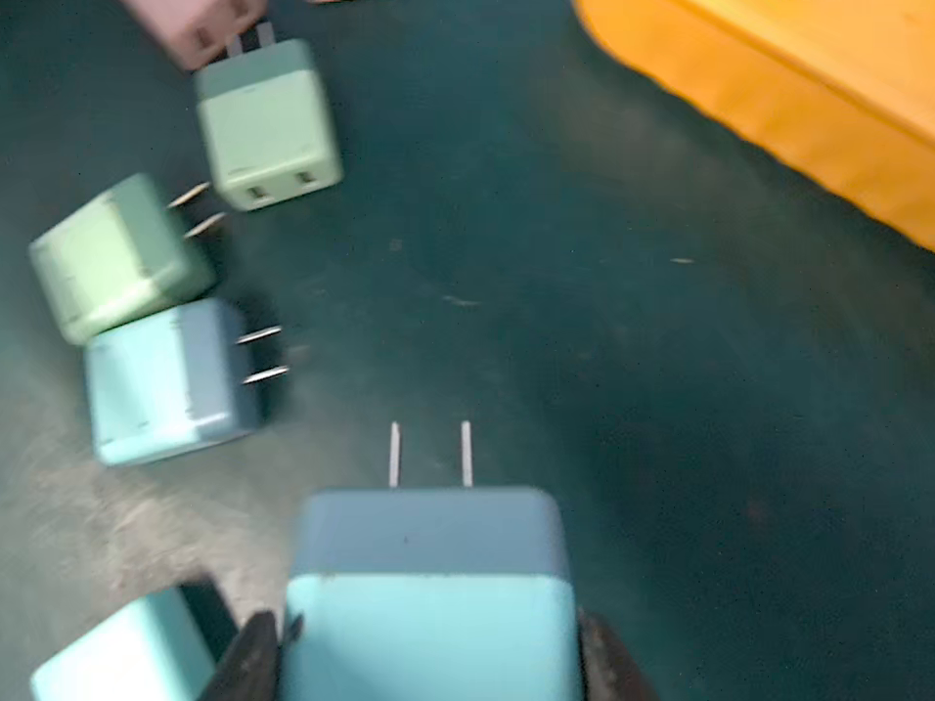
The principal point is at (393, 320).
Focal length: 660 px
Give three numbers, x, y, z, in meters: the position of the teal plug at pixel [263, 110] relative to the camera, with axes x right, y up, z backward. -> (-0.048, 0.059, -0.230)
